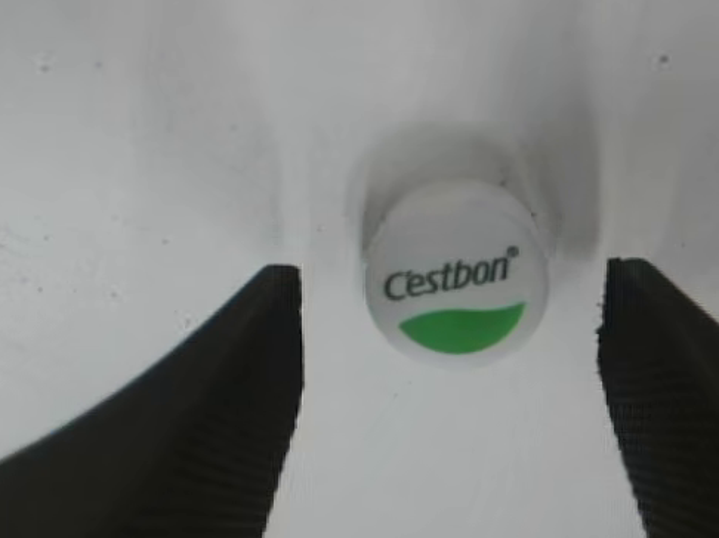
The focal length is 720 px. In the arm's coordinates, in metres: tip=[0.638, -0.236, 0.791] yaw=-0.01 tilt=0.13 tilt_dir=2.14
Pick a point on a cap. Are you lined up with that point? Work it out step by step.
Cap: pixel (454, 269)
Spot straight below the gripper: (454, 317)
Gap right in the picture ≈ 0.000 m
Gap up in the picture ≈ 0.010 m
Picture right, in the arm's axes = (cos(yaw), sin(yaw)) = (cos(-0.01), sin(-0.01)) = (1.000, -0.010)
Picture up, in the arm's axes = (-sin(yaw), cos(yaw)) = (0.010, 1.000)
Move = gap right * picture right + gap up * picture up = 0.000 * (1.000, -0.010) + 0.010 * (0.010, 1.000) = (0.000, 0.010) m
New position = tip + move = (0.638, -0.236) + (0.000, 0.010) = (0.638, -0.226) m
Distance to move = sqrt(0.000^2 + 0.010^2) = 0.010 m
Lined up (within 0.02 m)? 0.010 < 0.02, so yes
